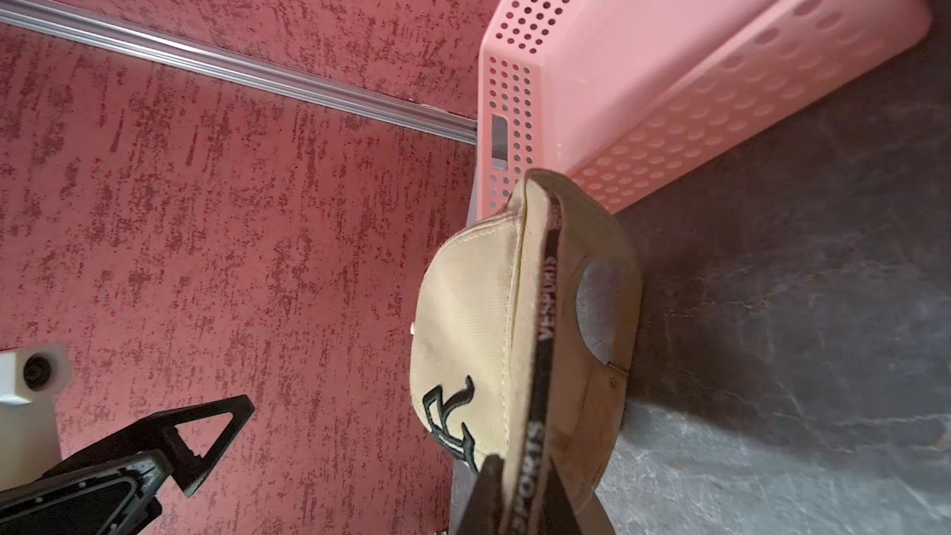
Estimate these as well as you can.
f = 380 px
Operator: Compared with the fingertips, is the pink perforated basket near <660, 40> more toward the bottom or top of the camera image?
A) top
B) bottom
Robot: A)
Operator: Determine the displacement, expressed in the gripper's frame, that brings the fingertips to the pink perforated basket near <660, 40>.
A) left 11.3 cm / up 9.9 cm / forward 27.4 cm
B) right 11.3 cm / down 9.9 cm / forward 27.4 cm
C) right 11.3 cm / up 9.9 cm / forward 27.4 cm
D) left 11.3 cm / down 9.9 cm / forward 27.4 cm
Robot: C)
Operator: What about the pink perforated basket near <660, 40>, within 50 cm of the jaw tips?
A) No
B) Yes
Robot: B)
